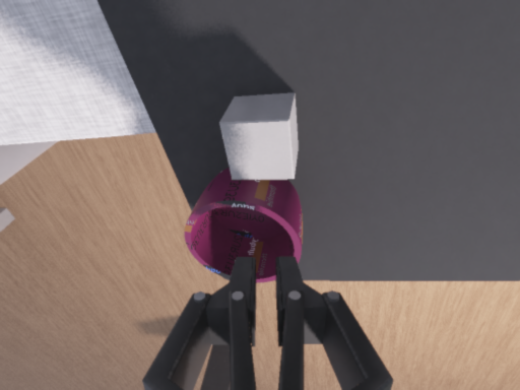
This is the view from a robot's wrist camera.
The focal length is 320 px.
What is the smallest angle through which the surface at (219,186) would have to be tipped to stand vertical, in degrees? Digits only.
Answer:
3
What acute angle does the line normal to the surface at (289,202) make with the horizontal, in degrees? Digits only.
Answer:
3
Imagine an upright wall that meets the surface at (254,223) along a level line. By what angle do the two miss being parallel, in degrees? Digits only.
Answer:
90
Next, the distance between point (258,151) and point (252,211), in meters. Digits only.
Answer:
0.068
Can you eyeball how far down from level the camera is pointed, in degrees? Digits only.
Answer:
50
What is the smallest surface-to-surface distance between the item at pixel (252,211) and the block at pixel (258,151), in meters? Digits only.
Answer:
0.007
